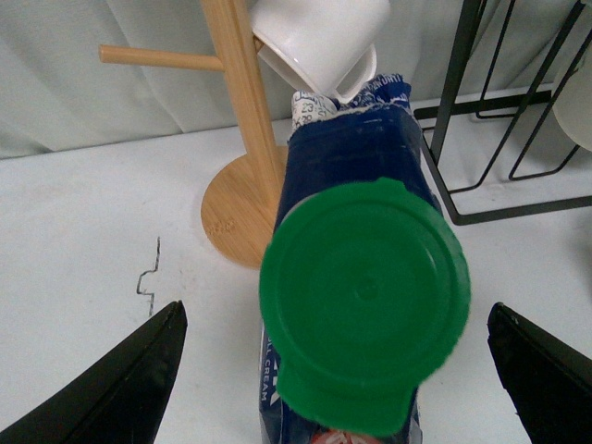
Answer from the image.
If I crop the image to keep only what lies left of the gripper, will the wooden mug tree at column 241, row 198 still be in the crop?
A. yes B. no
A. yes
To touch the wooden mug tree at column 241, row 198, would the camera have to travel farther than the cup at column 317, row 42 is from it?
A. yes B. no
A. yes
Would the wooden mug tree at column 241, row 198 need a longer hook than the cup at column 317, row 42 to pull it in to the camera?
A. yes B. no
A. yes
